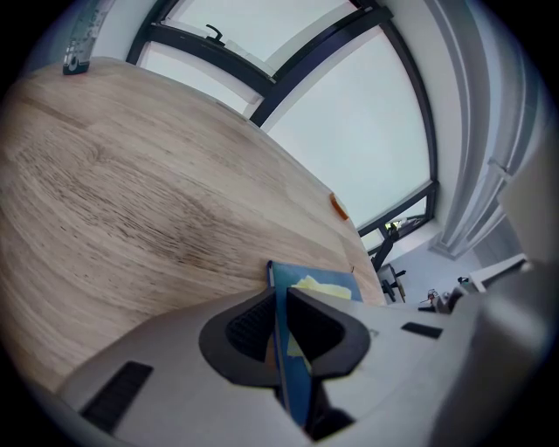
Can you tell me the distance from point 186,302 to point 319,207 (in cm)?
33.6

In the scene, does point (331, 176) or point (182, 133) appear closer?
point (182, 133)

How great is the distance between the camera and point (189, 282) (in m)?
0.071

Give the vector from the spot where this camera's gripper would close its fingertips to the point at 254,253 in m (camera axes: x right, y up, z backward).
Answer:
(-0.031, 0.025, -0.012)

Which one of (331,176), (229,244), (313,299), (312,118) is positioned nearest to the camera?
(313,299)

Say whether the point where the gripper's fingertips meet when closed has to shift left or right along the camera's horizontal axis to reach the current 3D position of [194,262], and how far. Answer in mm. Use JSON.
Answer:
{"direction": "left", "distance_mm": 66}

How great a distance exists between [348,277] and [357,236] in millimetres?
390

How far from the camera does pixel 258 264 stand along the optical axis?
118 mm

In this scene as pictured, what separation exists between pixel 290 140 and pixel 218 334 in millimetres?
947

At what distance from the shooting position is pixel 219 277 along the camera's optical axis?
0.286ft

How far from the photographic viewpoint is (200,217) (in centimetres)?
10.2

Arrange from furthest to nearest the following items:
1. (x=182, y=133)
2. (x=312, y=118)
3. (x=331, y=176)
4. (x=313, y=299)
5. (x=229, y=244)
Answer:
(x=331, y=176)
(x=312, y=118)
(x=182, y=133)
(x=229, y=244)
(x=313, y=299)

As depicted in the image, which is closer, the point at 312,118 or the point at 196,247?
the point at 196,247

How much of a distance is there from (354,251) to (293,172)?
0.296m

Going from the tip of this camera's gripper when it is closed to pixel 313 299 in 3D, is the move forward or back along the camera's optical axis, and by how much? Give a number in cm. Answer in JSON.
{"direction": "back", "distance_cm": 2.7}

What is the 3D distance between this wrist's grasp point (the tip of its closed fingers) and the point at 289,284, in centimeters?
1.9

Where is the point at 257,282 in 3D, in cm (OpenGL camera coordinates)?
(-1.8, -5.0, -10.6)

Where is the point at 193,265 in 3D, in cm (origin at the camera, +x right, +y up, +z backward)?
(-5.8, -2.9, -7.9)

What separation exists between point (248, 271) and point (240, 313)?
0.044 metres

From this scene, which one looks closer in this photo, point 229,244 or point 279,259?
point 229,244

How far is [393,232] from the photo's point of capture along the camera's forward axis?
48.05 inches

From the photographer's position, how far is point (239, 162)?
192 mm

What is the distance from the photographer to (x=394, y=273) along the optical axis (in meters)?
1.677

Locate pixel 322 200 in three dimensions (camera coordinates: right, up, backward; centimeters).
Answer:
(14.3, 7.6, -41.1)

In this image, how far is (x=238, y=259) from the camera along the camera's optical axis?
0.106 m

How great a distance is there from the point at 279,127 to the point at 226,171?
2.525 ft

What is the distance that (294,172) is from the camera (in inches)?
14.41
